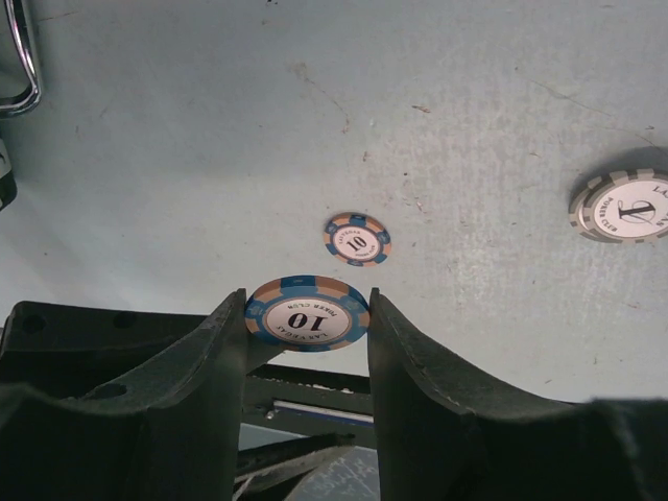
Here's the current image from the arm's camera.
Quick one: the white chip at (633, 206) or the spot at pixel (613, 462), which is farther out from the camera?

The white chip at (633, 206).

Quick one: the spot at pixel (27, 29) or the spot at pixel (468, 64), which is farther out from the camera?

The spot at pixel (27, 29).

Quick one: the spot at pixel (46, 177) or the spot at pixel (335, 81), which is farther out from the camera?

The spot at pixel (46, 177).

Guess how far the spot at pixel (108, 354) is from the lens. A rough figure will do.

Roughly 171 mm.

